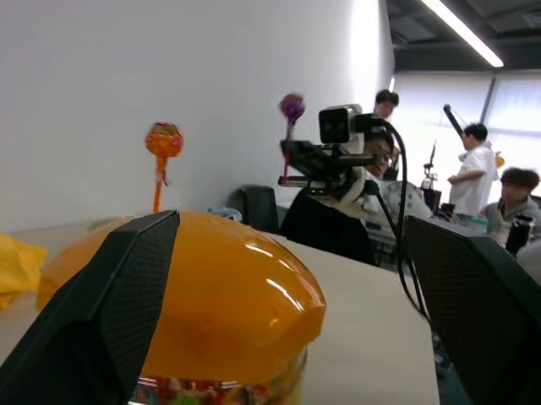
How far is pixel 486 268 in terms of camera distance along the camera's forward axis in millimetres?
67

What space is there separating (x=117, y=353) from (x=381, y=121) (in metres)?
0.40

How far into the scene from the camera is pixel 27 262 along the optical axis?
44.5cm

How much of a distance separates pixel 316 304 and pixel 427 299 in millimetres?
83

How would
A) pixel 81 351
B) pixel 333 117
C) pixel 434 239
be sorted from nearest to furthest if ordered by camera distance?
1. pixel 81 351
2. pixel 434 239
3. pixel 333 117

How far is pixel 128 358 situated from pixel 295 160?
1.128 feet

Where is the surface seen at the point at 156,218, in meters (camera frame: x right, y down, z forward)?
(-0.030, 0.004, 0.089)

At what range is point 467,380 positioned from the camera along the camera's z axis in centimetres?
7.2

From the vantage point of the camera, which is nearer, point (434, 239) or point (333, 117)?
point (434, 239)

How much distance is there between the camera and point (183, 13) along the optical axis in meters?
0.86

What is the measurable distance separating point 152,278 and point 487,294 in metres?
0.07

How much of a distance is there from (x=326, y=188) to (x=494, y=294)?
0.35 metres

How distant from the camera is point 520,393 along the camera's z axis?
62mm

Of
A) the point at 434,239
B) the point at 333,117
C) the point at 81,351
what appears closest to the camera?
the point at 81,351

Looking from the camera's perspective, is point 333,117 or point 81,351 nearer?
point 81,351

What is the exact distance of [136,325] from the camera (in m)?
0.07

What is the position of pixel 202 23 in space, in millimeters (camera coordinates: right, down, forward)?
(-188, -502, 916)

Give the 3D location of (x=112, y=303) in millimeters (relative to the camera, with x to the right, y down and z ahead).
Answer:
(-29, 18, 61)

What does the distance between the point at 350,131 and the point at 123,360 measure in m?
0.38

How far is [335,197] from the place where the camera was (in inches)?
16.46

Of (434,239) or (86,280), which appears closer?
(86,280)

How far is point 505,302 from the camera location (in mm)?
62

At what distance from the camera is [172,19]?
838mm
